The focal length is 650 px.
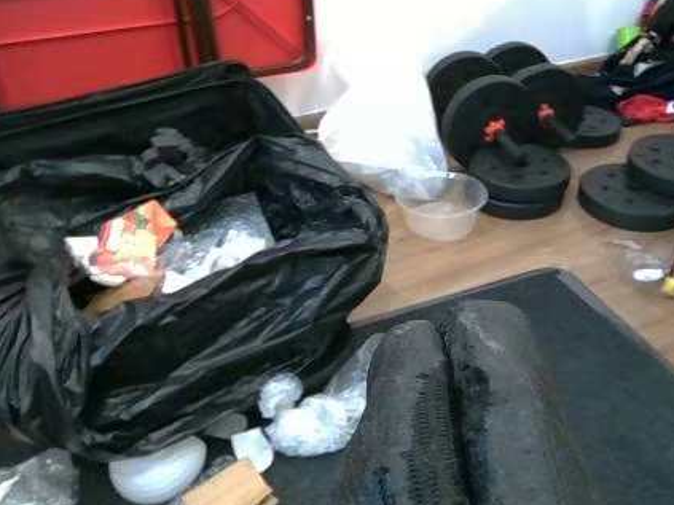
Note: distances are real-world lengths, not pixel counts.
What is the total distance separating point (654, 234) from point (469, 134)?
1.307ft

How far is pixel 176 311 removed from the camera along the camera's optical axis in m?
0.723

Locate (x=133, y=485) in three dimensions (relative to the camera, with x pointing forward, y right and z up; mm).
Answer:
(719, -213, -246)

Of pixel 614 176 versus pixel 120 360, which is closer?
pixel 120 360

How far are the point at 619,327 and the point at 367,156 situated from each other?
22.23 inches

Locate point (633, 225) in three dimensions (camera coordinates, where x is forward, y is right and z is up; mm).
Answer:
(1119, 540, 49)

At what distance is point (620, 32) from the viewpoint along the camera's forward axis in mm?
1668

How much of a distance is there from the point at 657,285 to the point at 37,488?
90.1 cm

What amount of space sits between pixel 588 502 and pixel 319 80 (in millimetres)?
1376

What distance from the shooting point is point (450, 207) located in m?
1.203

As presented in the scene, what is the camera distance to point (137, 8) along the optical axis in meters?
1.137

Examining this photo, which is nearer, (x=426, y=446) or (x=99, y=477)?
(x=426, y=446)

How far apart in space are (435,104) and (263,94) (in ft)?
1.653

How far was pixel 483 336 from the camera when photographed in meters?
0.086

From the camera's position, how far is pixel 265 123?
98.0 cm

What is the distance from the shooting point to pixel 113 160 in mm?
923

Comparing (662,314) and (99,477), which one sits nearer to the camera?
(99,477)

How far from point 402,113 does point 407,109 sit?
1.3 cm

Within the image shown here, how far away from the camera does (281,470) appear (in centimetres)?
75.3

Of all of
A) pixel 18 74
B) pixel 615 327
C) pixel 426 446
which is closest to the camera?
pixel 426 446

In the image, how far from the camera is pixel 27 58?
43.87 inches

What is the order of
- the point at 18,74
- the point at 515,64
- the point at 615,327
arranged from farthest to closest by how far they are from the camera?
the point at 515,64
the point at 18,74
the point at 615,327

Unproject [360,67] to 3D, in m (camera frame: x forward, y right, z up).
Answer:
(1.262, 0.050, 0.364)
